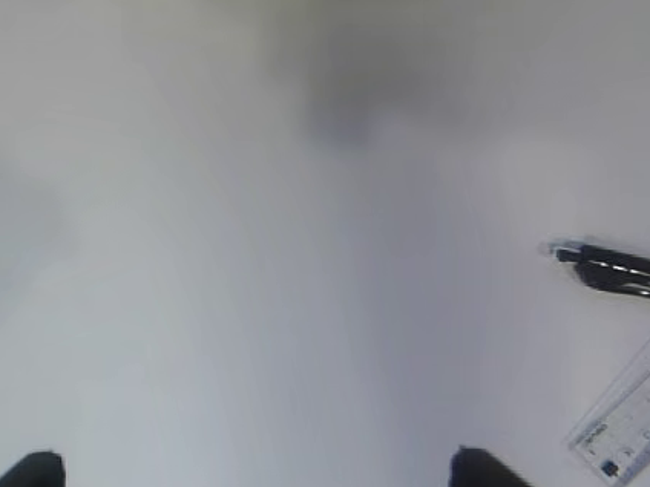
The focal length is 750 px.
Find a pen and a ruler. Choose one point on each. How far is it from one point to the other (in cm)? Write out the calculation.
Pen: pixel (606, 270), depth ≈ 29.6 cm
Ruler: pixel (644, 415), depth ≈ 30.5 cm
Gap in the image plane ≈ 6.1 cm
Depth gap = 30.5 - 29.6 = 0.9 cm
Straight-line distance = sqrt(gap in the image plane^2 + depth gap^2) = sqrt(6.1^2 + 0.9^2) = 6.2 cm
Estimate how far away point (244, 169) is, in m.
0.30
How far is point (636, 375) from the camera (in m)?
0.30
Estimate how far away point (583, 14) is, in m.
0.29
